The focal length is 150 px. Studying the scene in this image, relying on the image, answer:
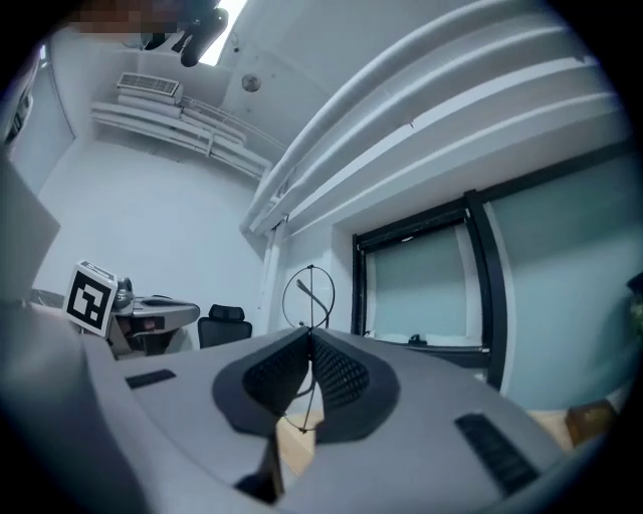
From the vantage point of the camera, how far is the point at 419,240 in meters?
0.948

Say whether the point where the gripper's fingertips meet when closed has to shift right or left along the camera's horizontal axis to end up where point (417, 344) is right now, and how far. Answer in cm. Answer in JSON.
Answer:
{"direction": "right", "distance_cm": 63.4}

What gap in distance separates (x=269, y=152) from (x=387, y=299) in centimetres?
259.9

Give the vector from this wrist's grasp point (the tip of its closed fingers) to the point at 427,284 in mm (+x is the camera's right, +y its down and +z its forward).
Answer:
(734, 136, 736)

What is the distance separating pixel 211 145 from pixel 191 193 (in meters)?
0.629

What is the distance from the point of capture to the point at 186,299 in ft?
4.167

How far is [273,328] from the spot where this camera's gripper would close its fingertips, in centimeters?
165.3

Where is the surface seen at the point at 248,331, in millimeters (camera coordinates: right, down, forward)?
(-662, 764, 1356)

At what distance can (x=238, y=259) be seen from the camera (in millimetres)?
1739

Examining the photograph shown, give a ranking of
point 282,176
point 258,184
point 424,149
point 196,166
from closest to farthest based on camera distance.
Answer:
1. point 424,149
2. point 282,176
3. point 196,166
4. point 258,184

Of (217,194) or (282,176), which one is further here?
(217,194)

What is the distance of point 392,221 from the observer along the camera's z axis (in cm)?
107.0

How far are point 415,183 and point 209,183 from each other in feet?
7.303

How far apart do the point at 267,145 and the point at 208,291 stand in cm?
222.4

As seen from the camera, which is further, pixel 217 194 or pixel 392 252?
pixel 217 194

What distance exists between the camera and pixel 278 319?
1557mm

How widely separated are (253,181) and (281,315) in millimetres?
1957

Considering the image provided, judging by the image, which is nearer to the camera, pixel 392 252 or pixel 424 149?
pixel 424 149

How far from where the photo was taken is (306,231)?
1523 millimetres

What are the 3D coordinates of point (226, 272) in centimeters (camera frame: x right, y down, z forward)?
(-102.4, 19.9, 161.2)

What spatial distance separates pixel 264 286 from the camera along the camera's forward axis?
1.444 m

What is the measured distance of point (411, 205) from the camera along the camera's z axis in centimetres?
86.9

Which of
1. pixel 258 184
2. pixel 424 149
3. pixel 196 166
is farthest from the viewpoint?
pixel 258 184

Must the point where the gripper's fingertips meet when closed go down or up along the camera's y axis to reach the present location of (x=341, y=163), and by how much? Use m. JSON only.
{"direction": "up", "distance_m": 0.618}

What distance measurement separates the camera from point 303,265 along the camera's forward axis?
1.406 m

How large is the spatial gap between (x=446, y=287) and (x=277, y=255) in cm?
142.0

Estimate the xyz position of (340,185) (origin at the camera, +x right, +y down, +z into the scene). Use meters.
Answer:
(0.188, -0.528, 1.072)
